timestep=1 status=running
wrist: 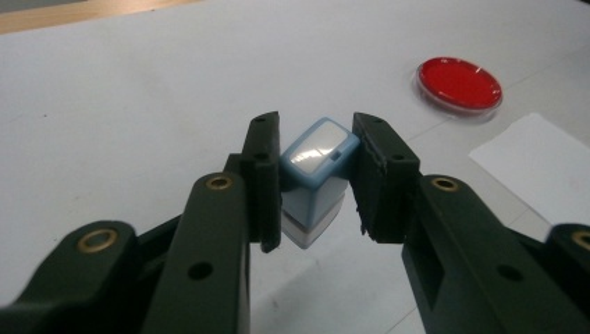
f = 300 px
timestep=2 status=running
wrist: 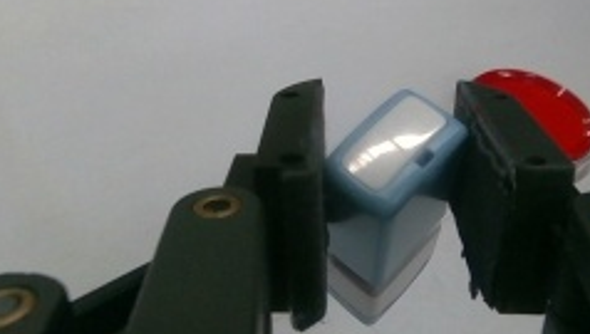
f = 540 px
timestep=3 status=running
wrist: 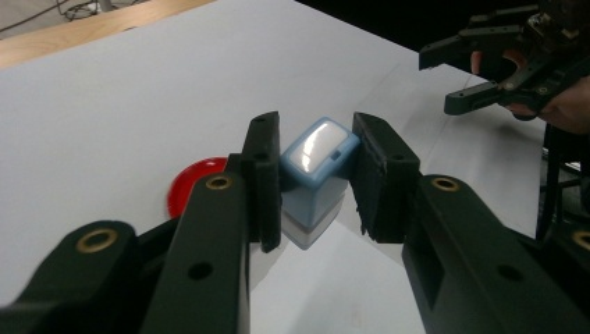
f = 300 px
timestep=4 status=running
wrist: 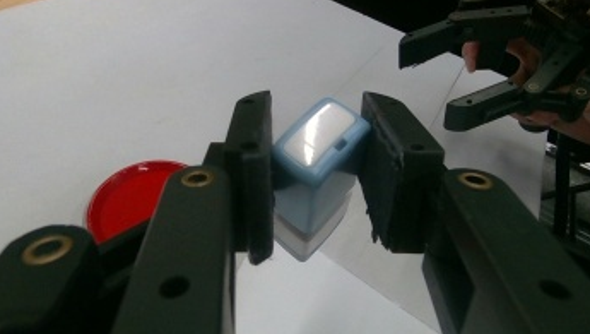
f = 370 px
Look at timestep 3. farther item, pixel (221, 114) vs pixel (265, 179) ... Pixel (221, 114).
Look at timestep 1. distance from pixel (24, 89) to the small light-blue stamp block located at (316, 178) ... 0.271 meters.
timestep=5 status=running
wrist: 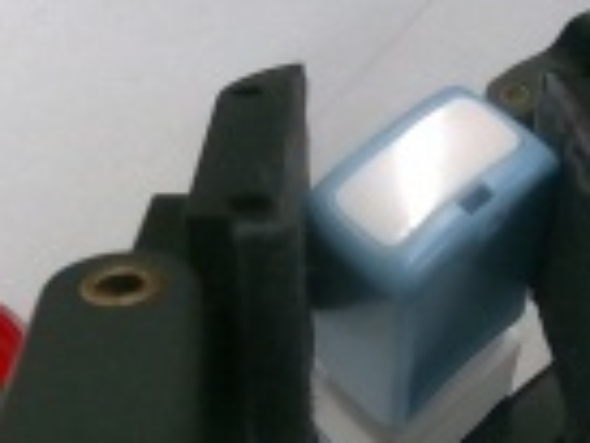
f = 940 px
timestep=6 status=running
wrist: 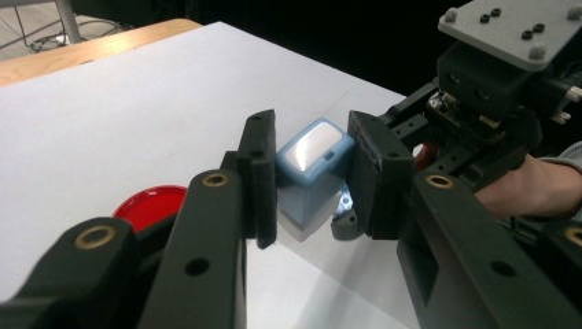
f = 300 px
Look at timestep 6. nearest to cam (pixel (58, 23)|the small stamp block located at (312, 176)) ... The small stamp block located at (312, 176).
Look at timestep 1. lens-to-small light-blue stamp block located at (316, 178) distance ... 0.096 meters.
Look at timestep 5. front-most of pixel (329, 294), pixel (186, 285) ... Pixel (186, 285).
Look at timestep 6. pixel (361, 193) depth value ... 0.095 meters.
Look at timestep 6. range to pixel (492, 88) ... 0.146 meters.
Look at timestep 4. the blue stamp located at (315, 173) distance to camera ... 0.094 meters.
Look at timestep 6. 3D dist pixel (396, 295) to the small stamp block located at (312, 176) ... 0.183 meters.
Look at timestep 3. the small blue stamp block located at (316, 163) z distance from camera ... 0.097 meters.
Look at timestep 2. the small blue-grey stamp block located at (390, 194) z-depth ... 0.094 meters.
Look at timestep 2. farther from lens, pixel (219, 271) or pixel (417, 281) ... Pixel (417, 281).
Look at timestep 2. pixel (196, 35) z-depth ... 0.332 meters.
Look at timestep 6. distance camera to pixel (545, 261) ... 0.061 meters.
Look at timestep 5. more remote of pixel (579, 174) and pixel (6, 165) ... Pixel (6, 165).
